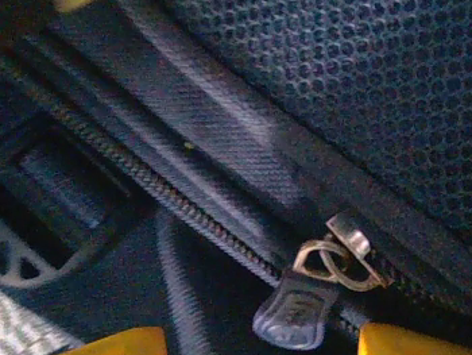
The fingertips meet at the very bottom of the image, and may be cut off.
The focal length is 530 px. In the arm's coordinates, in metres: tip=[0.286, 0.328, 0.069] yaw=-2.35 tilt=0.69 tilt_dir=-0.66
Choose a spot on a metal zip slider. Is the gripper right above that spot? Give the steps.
Metal zip slider: pixel (290, 319)
Spot straight below the gripper: (266, 350)
Error right in the picture: about 0.006 m
Error up in the picture: about 0.006 m
Picture right, in the arm's axes = (cos(yaw), sin(yaw)) = (cos(-2.35), sin(-2.35)) = (-0.703, -0.711)
Picture up, in the arm's axes = (-sin(yaw), cos(yaw)) = (0.711, -0.703)
Move = error right * picture right + error up * picture up = 0.006 * (-0.703, -0.711) + 0.006 * (0.711, -0.703) = (0.000, -0.008) m
Target = tip + move = (0.286, 0.328) + (0.000, -0.008) = (0.286, 0.320) m
Length of the move = sqrt(0.000^2 + (-0.008)^2) = 0.008 m
Lined up (within 0.02 m)? 0.008 < 0.02, so yes
